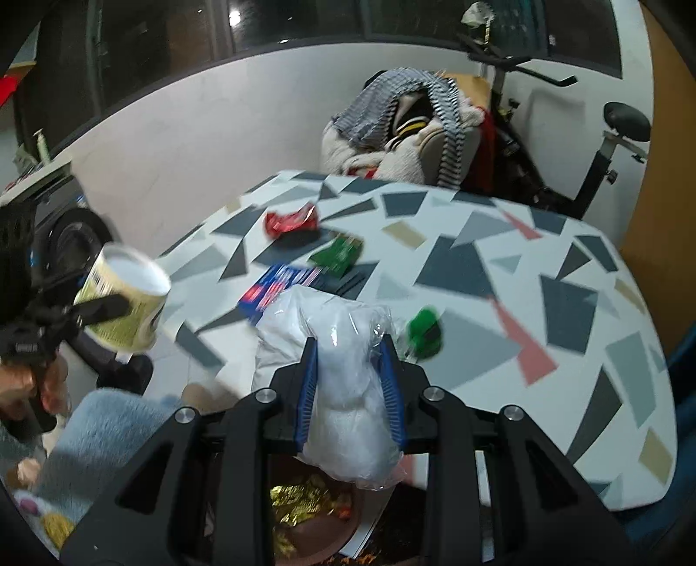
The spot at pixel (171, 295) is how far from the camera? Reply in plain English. From where the picture was taken, the spot at pixel (171, 295) is about 395mm away.
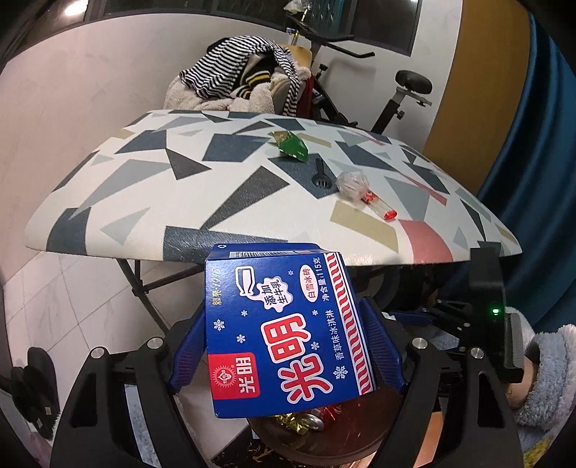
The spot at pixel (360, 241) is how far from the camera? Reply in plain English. From where the picture was taken, the spot at pixel (360, 241) is about 229mm away.
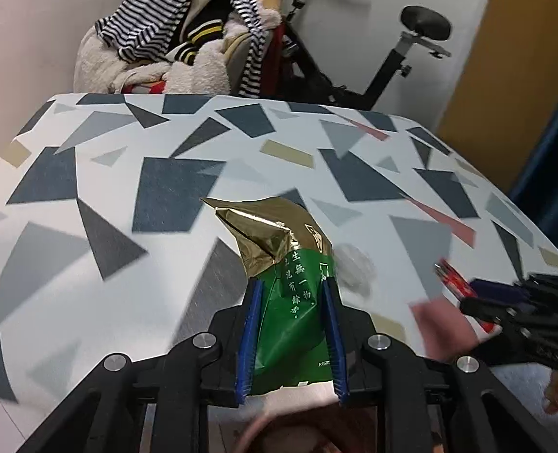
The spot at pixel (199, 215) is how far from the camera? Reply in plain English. From where the picture was taken, the spot at pixel (199, 215) is about 325mm away.
